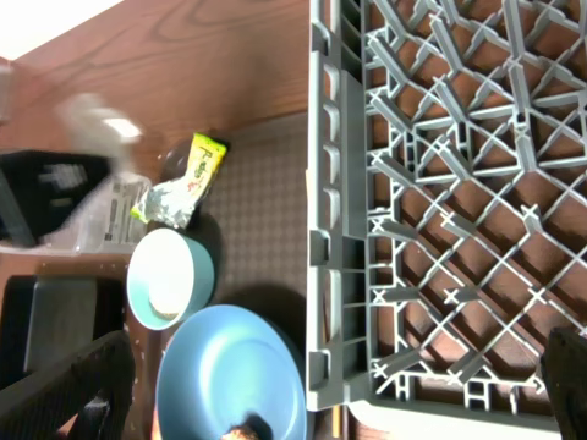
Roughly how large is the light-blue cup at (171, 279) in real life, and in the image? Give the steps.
Physical size: about 11.7 cm
Edge pixels: (171, 230), (171, 325)
Apparent size = 325 - 230 = 95 px
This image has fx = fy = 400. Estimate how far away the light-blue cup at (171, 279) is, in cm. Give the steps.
Depth = focal length * physical size / apparent size = 400 * 11.7 / 95 = 49.3 cm
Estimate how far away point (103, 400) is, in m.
0.079
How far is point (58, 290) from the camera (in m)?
0.661
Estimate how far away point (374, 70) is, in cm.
42.1
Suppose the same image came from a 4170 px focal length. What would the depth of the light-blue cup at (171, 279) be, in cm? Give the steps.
Depth = focal length * physical size / apparent size = 4170 * 11.7 / 95 = 513.6 cm
